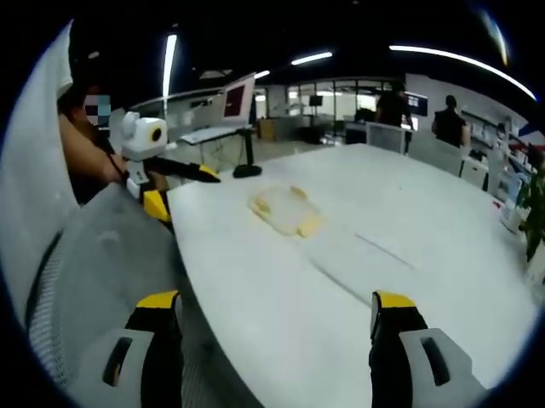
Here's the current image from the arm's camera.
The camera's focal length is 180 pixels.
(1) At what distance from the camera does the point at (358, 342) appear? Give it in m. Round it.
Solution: 0.15 meters
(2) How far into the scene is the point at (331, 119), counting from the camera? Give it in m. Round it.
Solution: 4.84 meters
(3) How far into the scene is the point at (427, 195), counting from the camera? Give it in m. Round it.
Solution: 0.42 meters
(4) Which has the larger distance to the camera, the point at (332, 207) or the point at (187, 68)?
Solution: the point at (187, 68)
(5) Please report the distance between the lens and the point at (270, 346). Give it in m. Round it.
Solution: 0.16 meters
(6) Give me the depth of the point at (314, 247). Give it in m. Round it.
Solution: 0.29 meters
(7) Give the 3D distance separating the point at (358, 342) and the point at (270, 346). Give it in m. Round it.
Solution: 0.10 meters
